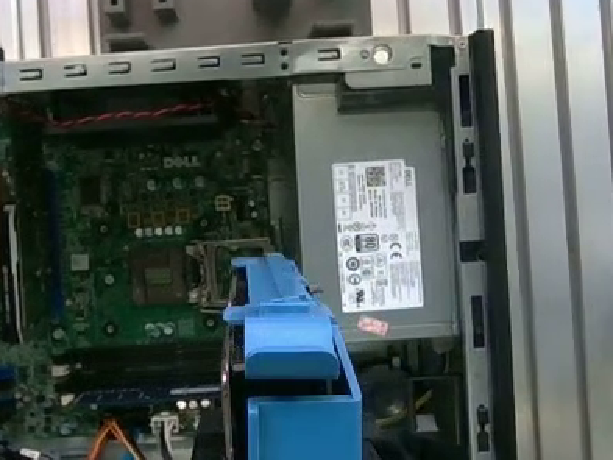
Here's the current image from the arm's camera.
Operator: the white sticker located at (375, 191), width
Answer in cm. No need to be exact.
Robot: Just about 4cm.
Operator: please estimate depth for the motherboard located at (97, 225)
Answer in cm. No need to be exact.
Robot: The depth is 46cm.
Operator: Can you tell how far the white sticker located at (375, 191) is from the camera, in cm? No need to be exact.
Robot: 32cm.
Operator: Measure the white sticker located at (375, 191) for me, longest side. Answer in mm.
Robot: 77mm.
